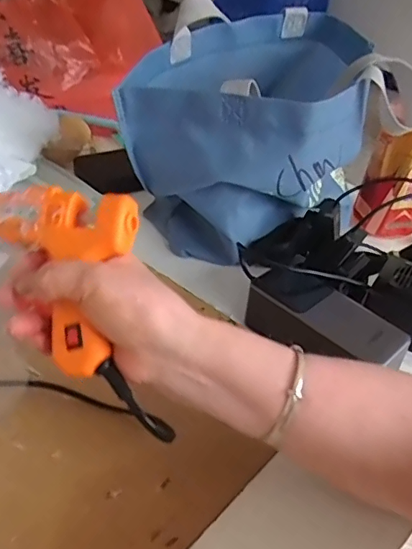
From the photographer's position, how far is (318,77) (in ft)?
1.806

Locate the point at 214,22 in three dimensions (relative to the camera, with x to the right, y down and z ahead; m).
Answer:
(0.008, -0.238, 0.494)

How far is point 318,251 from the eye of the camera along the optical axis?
529 millimetres

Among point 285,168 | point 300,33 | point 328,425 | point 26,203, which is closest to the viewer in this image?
point 328,425

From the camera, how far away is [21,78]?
0.786 m

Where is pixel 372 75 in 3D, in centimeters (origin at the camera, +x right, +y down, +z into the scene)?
(13.8, -16.4, 42.8)

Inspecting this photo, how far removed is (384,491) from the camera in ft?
1.015

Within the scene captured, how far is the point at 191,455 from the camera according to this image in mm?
353

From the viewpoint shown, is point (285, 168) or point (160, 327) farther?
point (285, 168)

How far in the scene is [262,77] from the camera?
22.45 inches

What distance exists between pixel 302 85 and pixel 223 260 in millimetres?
210

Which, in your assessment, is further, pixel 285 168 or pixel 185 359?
pixel 285 168

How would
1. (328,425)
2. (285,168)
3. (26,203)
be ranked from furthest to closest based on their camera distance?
(285,168)
(26,203)
(328,425)

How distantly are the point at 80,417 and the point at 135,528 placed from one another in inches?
3.46

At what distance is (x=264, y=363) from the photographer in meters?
0.308

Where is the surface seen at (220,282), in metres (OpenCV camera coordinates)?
(0.016, 0.008, 0.575)

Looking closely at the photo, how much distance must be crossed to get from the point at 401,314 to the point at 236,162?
194 millimetres

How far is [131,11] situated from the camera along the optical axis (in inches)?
35.99

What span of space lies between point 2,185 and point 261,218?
27.4 cm

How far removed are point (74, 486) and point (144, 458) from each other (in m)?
0.047

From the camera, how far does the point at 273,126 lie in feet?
1.374

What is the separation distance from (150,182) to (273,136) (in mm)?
134

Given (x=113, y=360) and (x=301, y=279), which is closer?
(x=113, y=360)
